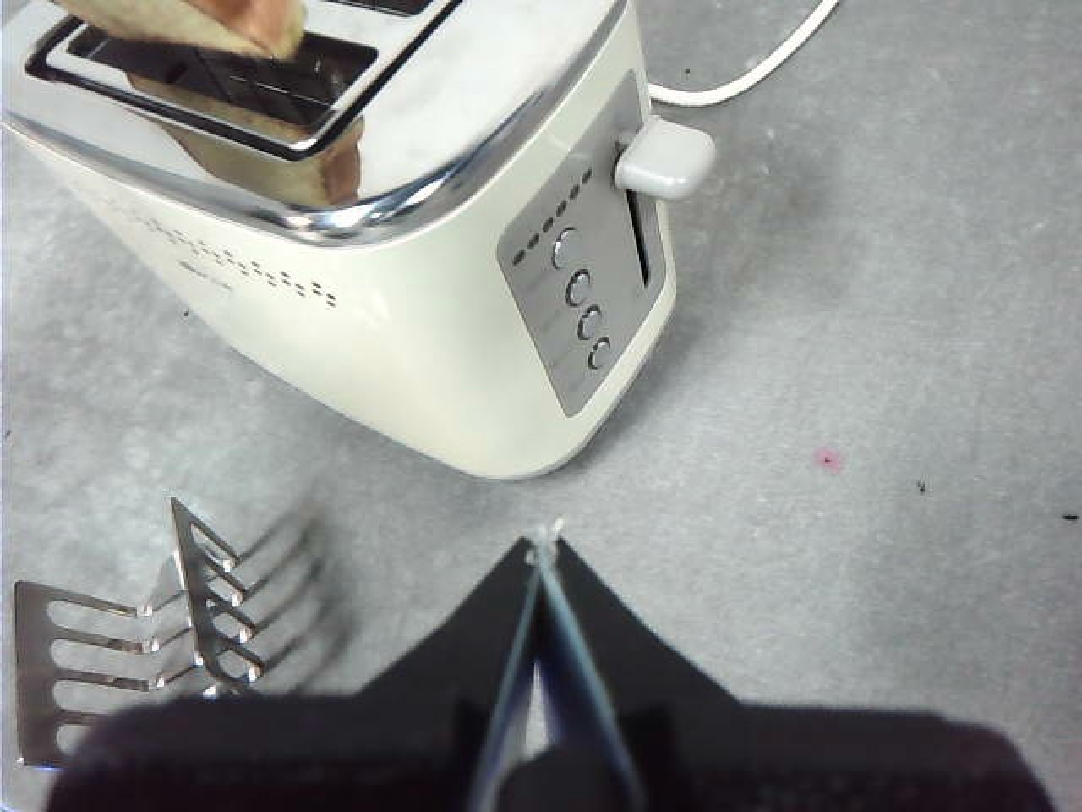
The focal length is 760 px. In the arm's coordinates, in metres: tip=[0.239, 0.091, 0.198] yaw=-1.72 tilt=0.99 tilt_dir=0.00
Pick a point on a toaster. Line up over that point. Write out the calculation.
Toaster: pixel (411, 212)
Spot straight below the gripper: (661, 753)
Error right in the picture: about -0.042 m
Error up in the picture: about 0.106 m
Picture right, in the arm's axes = (cos(yaw), sin(yaw)) = (cos(-1.72), sin(-1.72)) = (-0.149, -0.989)
Picture up, in the arm's axes = (-sin(yaw), cos(yaw)) = (0.989, -0.149)
Move = error right * picture right + error up * picture up = -0.042 * (-0.149, -0.989) + 0.106 * (0.989, -0.149) = (0.111, 0.026) m
New position = tip + move = (0.239, 0.091) + (0.111, 0.026) = (0.350, 0.117) m
Distance to move = sqrt(0.111^2 + 0.026^2) = 0.114 m
Lined up already (within 0.02 m)? 0.114 >= 0.02, so no
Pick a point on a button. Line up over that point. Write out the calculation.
Button: pixel (580, 283)
Spot straight below the gripper: (661, 753)
Error right in the picture: about -0.007 m
Error up in the picture: about 0.136 m
Picture right, in the arm's axes = (cos(yaw), sin(yaw)) = (cos(-1.72), sin(-1.72)) = (-0.149, -0.989)
Picture up, in the arm's axes = (-sin(yaw), cos(yaw)) = (0.989, -0.149)
Move = error right * picture right + error up * picture up = -0.007 * (-0.149, -0.989) + 0.136 * (0.989, -0.149) = (0.136, -0.013) m
New position = tip + move = (0.239, 0.091) + (0.136, -0.013) = (0.375, 0.078) m
Distance to move = sqrt(0.136^2 + (-0.013)^2) = 0.137 m
Lined up already (within 0.02 m)? 0.137 >= 0.02, so no
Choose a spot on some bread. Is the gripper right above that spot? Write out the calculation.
Bread: pixel (239, 26)
Spot straight below the gripper: (661, 753)
Error right in the picture: about -0.078 m
Error up in the picture: about 0.139 m
Picture right, in the arm's axes = (cos(yaw), sin(yaw)) = (cos(-1.72), sin(-1.72)) = (-0.149, -0.989)
Picture up, in the arm's axes = (-sin(yaw), cos(yaw)) = (0.989, -0.149)
Move = error right * picture right + error up * picture up = -0.078 * (-0.149, -0.989) + 0.139 * (0.989, -0.149) = (0.149, 0.056) m
New position = tip + move = (0.239, 0.091) + (0.149, 0.056) = (0.388, 0.147) m
Distance to move = sqrt(0.149^2 + 0.056^2) = 0.159 m
Lined up (within 0.02 m)? 0.159 >= 0.02, so no
